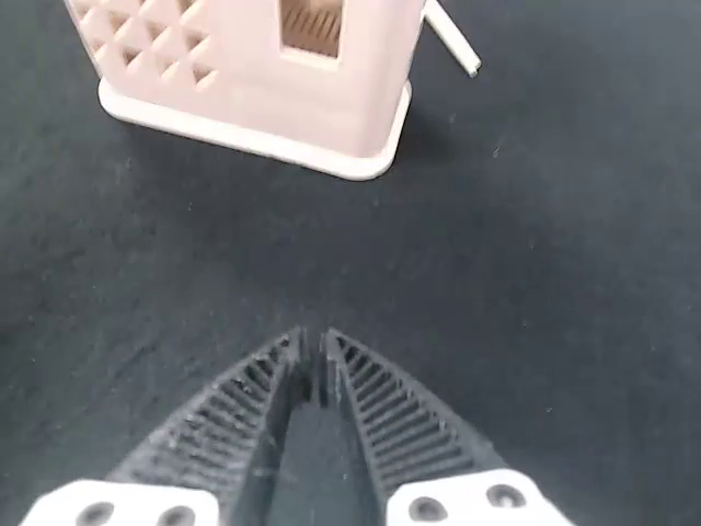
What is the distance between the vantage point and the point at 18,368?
0.17 metres

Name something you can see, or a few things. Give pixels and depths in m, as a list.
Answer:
- basket (253, 89): 0.197 m

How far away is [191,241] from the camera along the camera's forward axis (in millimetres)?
193

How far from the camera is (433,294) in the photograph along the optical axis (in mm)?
192

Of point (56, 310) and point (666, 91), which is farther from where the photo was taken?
point (666, 91)

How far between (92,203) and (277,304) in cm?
8.6

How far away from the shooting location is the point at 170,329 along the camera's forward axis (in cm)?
17.8

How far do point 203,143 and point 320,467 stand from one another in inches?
5.50

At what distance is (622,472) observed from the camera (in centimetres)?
16.9

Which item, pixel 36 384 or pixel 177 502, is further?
pixel 36 384

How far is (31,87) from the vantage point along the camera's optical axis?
0.22m

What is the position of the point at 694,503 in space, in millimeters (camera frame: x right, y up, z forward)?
(118, -83, 166)

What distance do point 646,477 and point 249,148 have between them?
0.636ft

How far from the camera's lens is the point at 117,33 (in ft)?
0.61

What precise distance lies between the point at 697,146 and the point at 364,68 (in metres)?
0.17

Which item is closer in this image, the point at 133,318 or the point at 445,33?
the point at 133,318

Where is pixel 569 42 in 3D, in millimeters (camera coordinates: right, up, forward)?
(118, 112, 261)

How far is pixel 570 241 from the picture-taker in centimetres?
20.7
